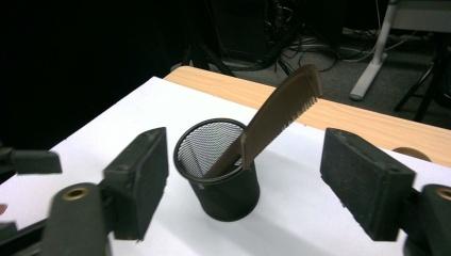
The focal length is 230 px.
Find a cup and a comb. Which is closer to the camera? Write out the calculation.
Cup: at (228, 193), depth ≈ 24.6 cm
Comb: at (291, 98), depth ≈ 17.6 cm
Comparison: 17.6 < 24.6
Answer: comb
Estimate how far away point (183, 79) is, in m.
0.58
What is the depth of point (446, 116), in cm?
110.1
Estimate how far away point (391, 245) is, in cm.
23.7
